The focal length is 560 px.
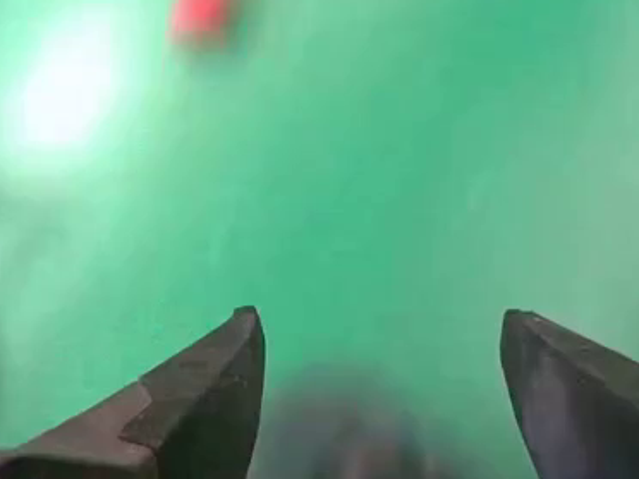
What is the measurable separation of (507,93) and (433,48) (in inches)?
1.74

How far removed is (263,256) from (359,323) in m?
0.056

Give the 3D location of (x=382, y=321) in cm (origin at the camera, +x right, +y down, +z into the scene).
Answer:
(2.7, 3.5, 23.9)

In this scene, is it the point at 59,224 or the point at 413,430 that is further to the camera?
the point at 59,224

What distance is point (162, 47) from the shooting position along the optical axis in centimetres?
31.3

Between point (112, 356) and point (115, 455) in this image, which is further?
point (112, 356)

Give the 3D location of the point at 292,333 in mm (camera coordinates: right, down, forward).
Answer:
(-12, 42, 247)

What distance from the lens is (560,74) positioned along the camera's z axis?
0.255 metres

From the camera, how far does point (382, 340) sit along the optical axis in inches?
9.34

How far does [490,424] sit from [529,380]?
0.455 feet

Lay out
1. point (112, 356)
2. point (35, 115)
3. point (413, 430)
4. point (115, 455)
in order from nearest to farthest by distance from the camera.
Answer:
point (115, 455) < point (413, 430) < point (112, 356) < point (35, 115)

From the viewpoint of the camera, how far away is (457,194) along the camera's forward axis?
24.9cm

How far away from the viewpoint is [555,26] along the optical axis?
26.3 cm

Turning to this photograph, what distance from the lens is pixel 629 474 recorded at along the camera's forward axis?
0.218 feet

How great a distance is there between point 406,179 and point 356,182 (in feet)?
0.077

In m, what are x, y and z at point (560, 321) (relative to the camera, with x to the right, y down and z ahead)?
(0.098, 0.033, 0.223)

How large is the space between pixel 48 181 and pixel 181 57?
0.322 feet

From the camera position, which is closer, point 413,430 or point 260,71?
point 413,430

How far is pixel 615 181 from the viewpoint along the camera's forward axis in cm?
23.5

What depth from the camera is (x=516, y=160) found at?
247 mm

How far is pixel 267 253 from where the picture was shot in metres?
0.261

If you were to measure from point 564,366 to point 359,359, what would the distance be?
0.160 meters

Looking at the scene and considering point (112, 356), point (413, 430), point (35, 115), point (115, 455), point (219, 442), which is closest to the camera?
point (115, 455)
